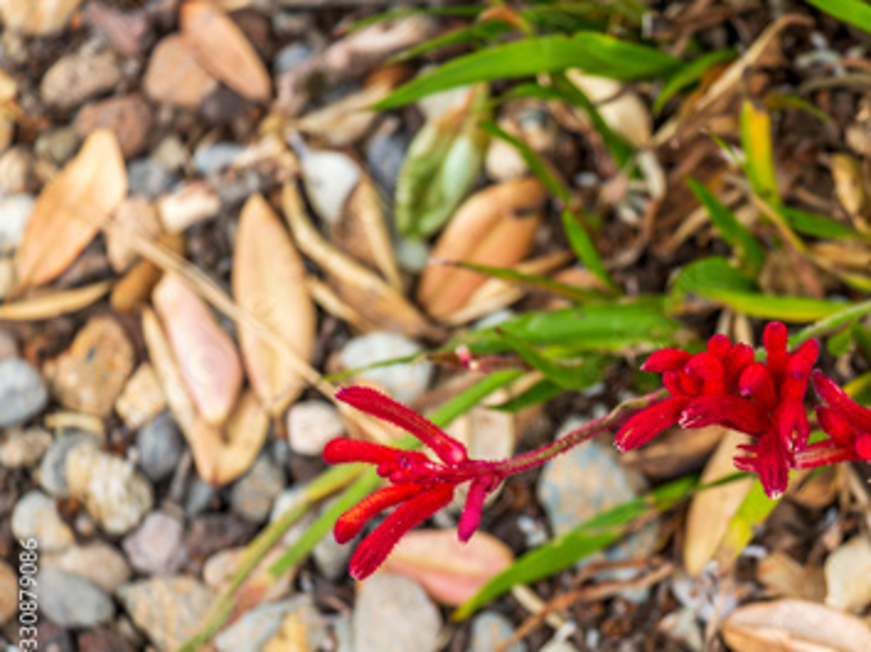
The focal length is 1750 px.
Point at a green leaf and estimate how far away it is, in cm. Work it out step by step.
Position in the image: (540, 62)
Endpoints: (377, 104), (677, 60)
Size in the image = √((677 − 377)² + (104 − 60)²) = 303 px
Real size ≈ 8.4 cm
Depth = focal length × real size / size in the image = 1750 × 8.4 / 303 = 48.5 cm
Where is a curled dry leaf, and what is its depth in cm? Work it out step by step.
Position in the image: (271, 306)
Endpoints: (257, 195), (284, 409)
Size in the image = √((284 − 257)² + (409 − 195)²) = 216 px
Real size ≈ 6.7 cm
Depth = focal length × real size / size in the image = 1750 × 6.7 / 216 = 54.3 cm
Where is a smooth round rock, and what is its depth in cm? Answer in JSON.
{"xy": [394, 628], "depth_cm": 50.4}
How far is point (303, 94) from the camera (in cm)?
56.0
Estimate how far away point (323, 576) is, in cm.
51.8
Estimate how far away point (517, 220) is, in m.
0.535
